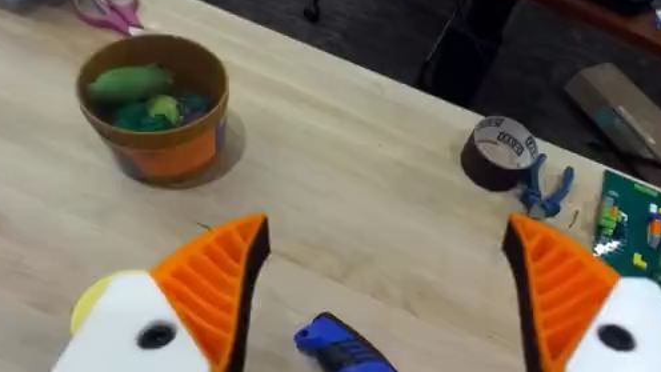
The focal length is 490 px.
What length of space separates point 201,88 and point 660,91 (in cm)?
216.7

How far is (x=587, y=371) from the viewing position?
10.2cm

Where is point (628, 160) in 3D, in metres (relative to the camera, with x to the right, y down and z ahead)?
(1.031, -0.089, 1.607)

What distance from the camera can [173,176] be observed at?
1.748 feet

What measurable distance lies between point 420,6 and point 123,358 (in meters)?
2.240

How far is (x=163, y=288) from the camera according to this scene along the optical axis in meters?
0.137

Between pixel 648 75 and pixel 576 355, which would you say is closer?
pixel 576 355

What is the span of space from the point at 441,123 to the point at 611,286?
0.539 meters

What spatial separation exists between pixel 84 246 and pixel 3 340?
0.102 meters

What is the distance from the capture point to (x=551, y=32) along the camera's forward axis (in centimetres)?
214.2

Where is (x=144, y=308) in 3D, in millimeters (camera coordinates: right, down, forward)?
(-47, 31, 127)

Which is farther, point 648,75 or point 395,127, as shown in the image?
point 648,75

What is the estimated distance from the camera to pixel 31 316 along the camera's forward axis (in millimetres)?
454

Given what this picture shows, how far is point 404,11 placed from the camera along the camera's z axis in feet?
6.904

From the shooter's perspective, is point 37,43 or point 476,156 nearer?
point 476,156

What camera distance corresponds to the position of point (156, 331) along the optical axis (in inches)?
4.82

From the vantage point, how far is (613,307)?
117 millimetres
